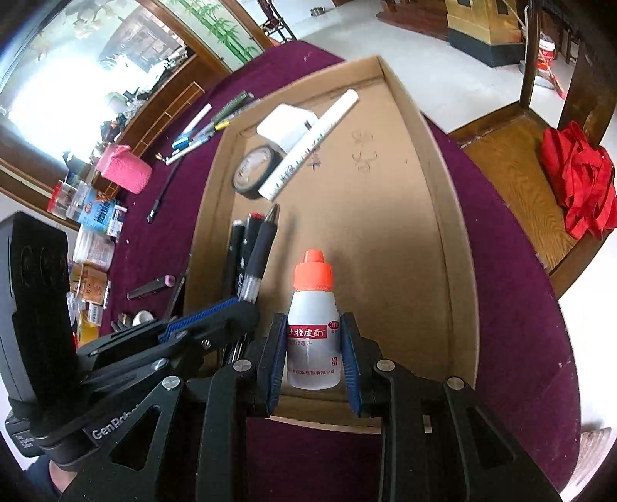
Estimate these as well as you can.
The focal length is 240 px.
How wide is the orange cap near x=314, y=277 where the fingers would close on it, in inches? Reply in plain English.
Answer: The orange cap near x=314, y=277 measures 0.7 inches across.
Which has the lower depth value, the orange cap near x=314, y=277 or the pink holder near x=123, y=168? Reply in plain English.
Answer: Of the pink holder near x=123, y=168 and the orange cap near x=314, y=277, the one nearer the lens is the orange cap.
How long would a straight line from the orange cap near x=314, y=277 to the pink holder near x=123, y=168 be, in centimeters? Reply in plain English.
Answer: distance from the orange cap near x=314, y=277 to the pink holder near x=123, y=168 is roughly 52.7 centimeters
